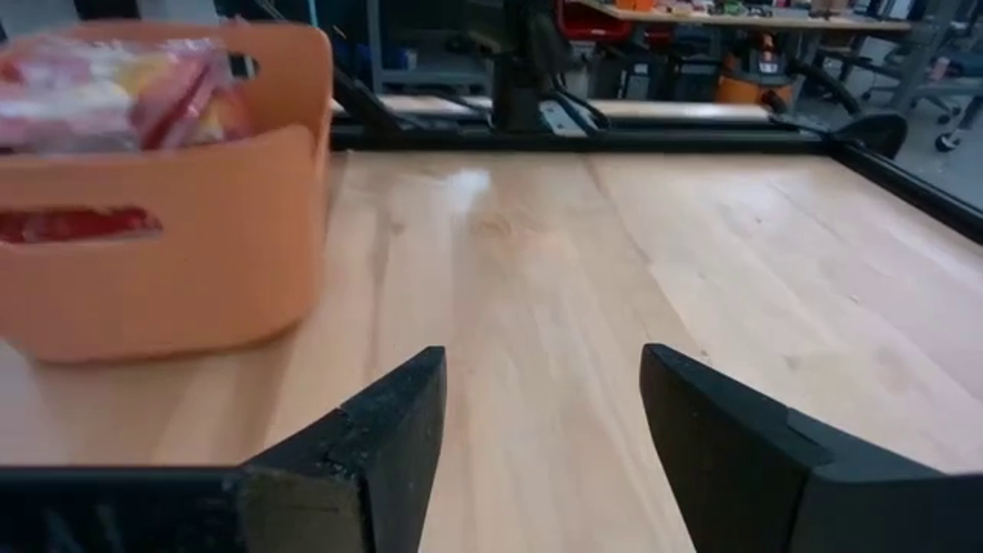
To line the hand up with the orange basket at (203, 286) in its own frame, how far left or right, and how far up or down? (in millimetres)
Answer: left 147 mm and down 29 mm
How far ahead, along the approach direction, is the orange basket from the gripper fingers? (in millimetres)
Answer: 119 mm
